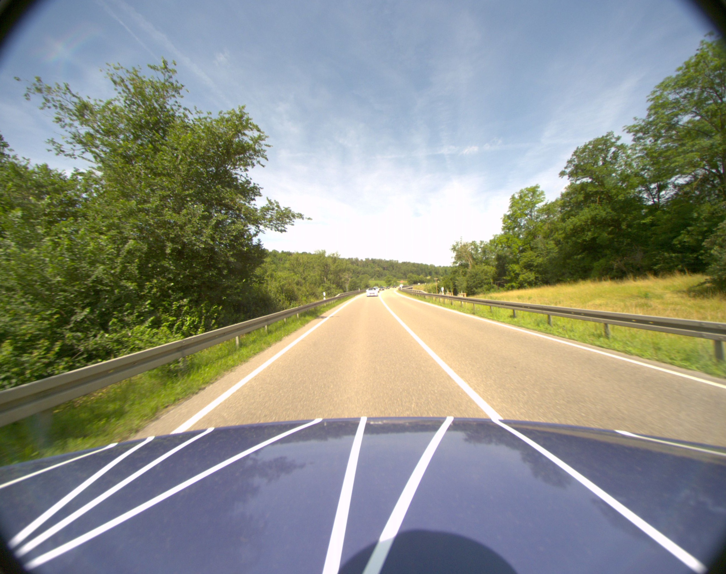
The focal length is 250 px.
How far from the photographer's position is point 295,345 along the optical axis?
25.2ft

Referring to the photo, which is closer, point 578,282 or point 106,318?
point 106,318

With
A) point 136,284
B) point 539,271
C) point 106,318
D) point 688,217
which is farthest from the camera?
point 539,271

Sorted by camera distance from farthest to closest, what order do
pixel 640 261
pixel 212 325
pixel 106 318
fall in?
pixel 640 261
pixel 212 325
pixel 106 318

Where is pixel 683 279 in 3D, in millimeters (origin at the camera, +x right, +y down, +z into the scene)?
(26842, -855, 21484)

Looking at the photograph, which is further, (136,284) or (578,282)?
(578,282)

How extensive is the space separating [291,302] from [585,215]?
39126 mm

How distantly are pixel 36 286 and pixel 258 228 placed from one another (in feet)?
23.9

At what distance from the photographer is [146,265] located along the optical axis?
26.5 ft

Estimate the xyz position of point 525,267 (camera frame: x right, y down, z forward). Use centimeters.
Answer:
(3143, -440, 4967)

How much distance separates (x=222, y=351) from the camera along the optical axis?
6.12 metres

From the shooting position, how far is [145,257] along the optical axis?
314 inches

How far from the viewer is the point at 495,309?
460 inches

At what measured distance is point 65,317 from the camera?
621 centimetres

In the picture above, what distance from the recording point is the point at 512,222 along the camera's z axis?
57319 millimetres

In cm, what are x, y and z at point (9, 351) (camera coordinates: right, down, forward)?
(-642, 110, 462)

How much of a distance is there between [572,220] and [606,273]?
26.9ft

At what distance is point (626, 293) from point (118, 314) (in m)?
34.5

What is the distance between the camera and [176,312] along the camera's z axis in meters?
8.31

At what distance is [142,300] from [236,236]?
11.5ft

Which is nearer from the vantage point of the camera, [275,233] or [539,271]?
[275,233]

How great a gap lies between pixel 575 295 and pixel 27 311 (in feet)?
121

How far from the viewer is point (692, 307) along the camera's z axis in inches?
645
